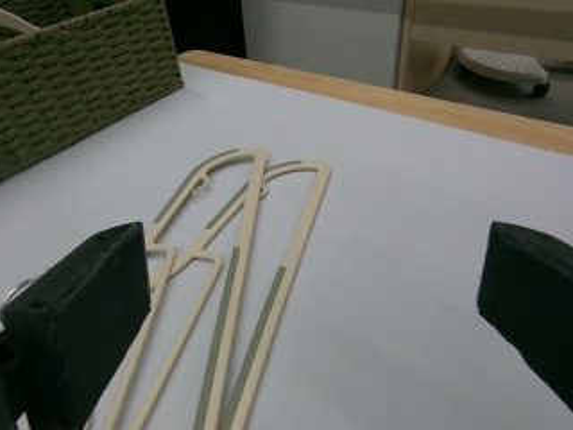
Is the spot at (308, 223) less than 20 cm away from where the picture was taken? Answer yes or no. no
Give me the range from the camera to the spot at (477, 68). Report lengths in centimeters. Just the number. 169.5
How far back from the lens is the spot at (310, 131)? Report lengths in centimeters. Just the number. 42.4
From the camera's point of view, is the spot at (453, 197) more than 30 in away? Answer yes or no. no
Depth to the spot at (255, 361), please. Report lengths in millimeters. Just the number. 231
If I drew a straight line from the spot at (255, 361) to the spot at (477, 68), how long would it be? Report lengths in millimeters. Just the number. 1838
